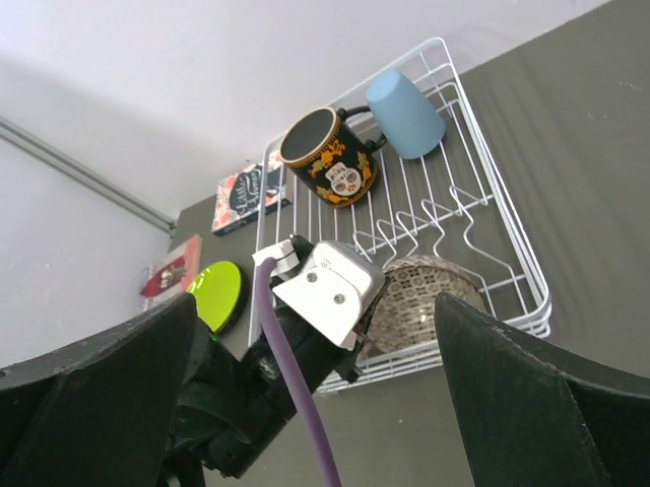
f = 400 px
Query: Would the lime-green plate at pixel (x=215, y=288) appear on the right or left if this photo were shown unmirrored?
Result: Left.
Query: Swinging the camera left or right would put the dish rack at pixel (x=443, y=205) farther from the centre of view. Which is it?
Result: Left.
